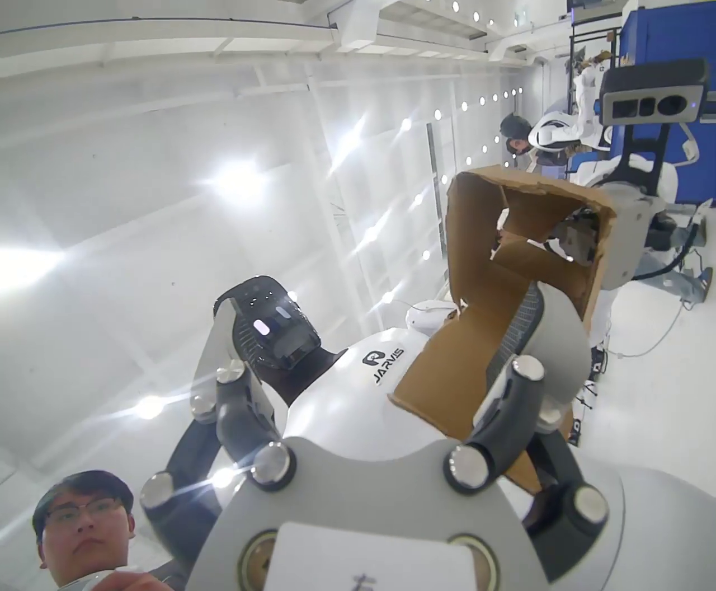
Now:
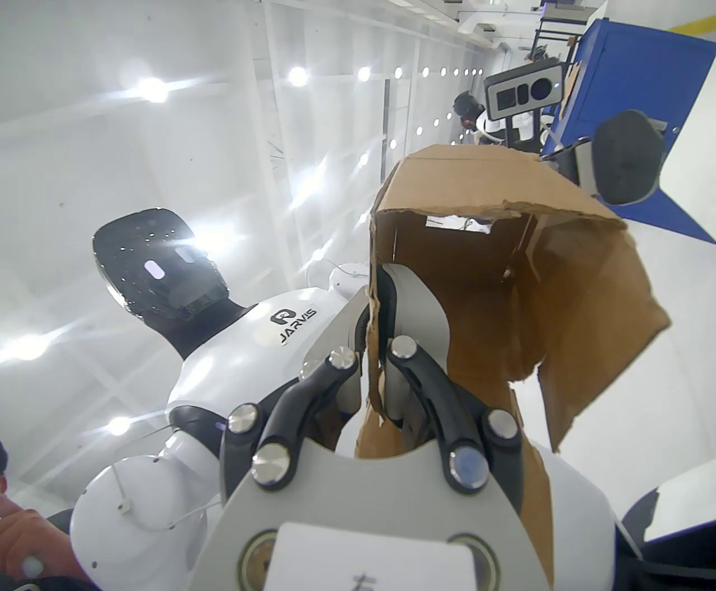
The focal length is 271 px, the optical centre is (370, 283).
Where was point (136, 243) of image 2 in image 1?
[245, 307]
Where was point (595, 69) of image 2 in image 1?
[645, 56]
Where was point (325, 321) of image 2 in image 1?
[412, 359]
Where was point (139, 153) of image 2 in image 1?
[228, 234]
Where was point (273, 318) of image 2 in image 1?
[364, 360]
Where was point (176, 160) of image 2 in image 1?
[257, 234]
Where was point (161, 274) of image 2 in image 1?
[266, 331]
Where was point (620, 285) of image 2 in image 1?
moved
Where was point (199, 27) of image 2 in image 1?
[263, 124]
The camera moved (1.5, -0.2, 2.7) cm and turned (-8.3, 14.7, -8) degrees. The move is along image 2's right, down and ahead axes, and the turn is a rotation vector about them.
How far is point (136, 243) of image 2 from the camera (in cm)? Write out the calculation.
Match in image 1: (245, 307)
Lens distortion: too large to triangulate
Depth by eye: about 39.2 cm
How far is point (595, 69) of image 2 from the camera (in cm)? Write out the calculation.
Match in image 1: (645, 56)
Lens distortion: too large to triangulate
Depth by eye: about 91.5 cm
